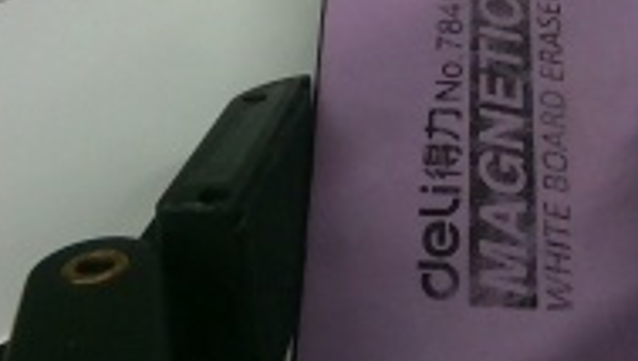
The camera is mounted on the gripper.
1. I want to know how far the purple whiteboard eraser at (x=494, y=210) is from the camera.
0.084 metres.
2. How far does point (x=177, y=244) lie from the point of view of this shot?
The depth is 0.072 metres.
3. What depth does the camera see point (x=585, y=38) at?
0.089 metres, roughly.
